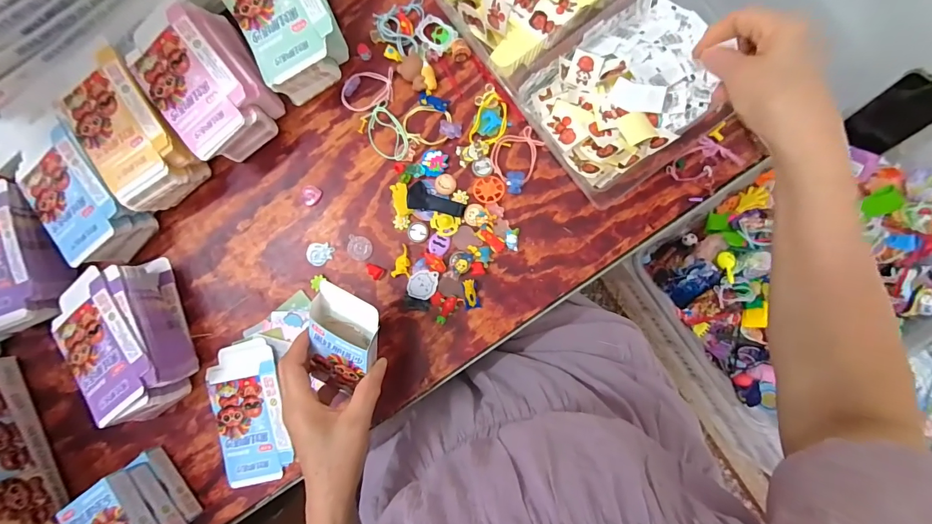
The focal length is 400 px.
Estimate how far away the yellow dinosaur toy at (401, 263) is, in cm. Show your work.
Edge pixels: (402, 244), (400, 275)
Real span ≈ 3.5 cm
Span in pixels = √((402 − 400)² + (275 − 244)²) = 31 px
Distance = focal length × real span / span in pixels = 400 × 3.5 / 31 = 45.2 cm
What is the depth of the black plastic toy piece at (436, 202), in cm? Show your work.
Edge pixels: (407, 194), (466, 205)
Real span ≈ 6.6 cm
Span in pixels = √((466 − 407)² + (205 − 194)²) = 60 px
Distance = focal length × real span / span in pixels = 400 × 6.6 / 60 = 44.0 cm
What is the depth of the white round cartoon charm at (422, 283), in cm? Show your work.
Edge pixels: (406, 285), (438, 285)
Real span ≈ 3.5 cm
Span in pixels = 438 − 406 = 32 px
Distance = focal length × real span / span in pixels = 400 × 3.5 / 32 = 43.8 cm
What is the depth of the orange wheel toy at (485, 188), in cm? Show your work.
Edge pixels: (469, 190), (506, 190)
Real span ≈ 4.1 cm
Span in pixels = 506 − 469 = 37 px
Distance = focal length × real span / span in pixels = 400 × 4.1 / 37 = 44.3 cm
